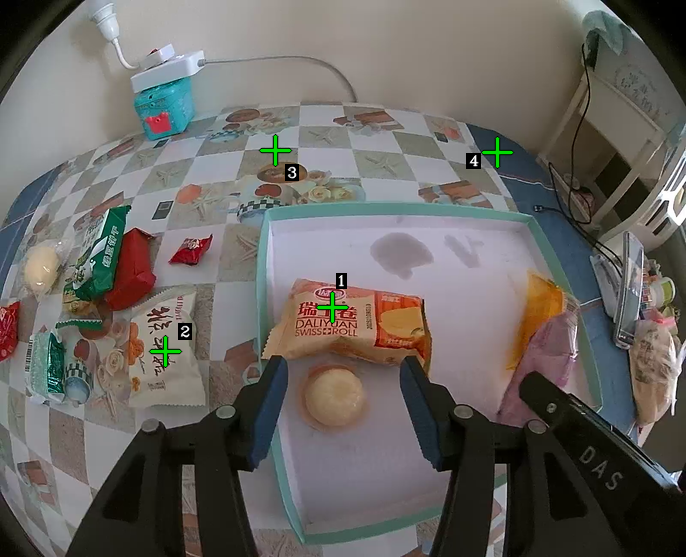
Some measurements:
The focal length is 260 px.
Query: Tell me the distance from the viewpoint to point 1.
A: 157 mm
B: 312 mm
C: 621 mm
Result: A
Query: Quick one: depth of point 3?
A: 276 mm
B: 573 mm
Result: A
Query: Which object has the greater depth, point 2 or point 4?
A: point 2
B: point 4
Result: B
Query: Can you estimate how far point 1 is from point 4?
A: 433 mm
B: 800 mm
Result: A
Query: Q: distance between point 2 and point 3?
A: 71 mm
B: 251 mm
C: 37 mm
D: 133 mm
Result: B
